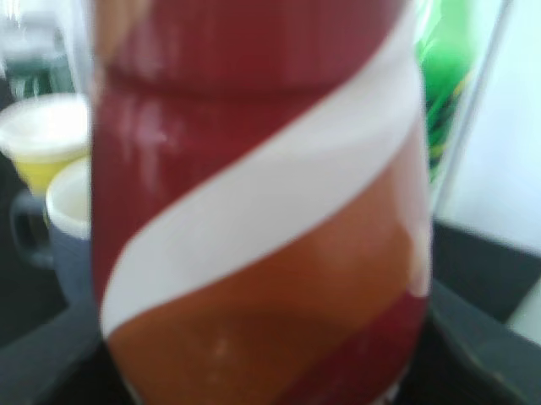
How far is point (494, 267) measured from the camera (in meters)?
0.274

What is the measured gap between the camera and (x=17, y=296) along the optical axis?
0.912 feet

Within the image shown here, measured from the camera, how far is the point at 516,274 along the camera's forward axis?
270mm

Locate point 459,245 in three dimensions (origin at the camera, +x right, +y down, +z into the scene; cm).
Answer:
(13.0, 4.0, 29.1)

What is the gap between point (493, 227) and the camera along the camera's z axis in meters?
0.306

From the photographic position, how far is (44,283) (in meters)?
0.285

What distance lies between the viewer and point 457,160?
34.9 cm

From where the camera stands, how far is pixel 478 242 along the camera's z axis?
0.956ft

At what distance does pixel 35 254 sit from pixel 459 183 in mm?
326

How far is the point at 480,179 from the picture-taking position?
1.123 feet

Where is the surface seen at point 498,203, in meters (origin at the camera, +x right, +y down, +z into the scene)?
(0.175, 0.013, 0.325)

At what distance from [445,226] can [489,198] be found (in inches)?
2.12

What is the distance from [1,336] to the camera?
25.4 centimetres

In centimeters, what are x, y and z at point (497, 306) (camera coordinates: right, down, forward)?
(13.5, 7.2, 25.1)
